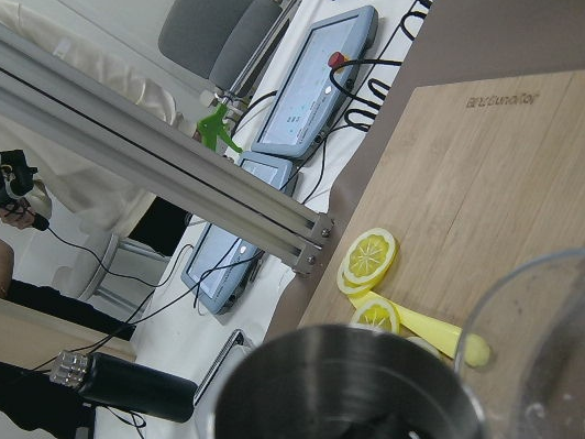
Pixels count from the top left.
Question: What's the 3D distance the spot at (445, 355) to the spot at (154, 150) in cm? No need to be exact. Don't use digits.
Answer: Thirty centimetres

Question: I want to know how far the spot at (445, 355) is from the camera. (in cm) No need to be exact. Don't use digits.
Answer: Thirty-six centimetres

Question: Work out how far the spot at (154, 150) is from the camera's viewpoint. (in cm) No need to be exact. Don't use digits.
Answer: Forty-six centimetres

Question: Range to the spot at (217, 74) in cm? No need to be exact. Don't use digits.
Answer: Two hundred eleven centimetres

Question: The spot at (290, 152) and the spot at (275, 11): which of them is farther from the lens?
Answer: The spot at (275, 11)

Question: Find the distance between the spot at (379, 287) and the camera. (in cm) No need to be exact. Don't use digits.
Answer: Forty-four centimetres

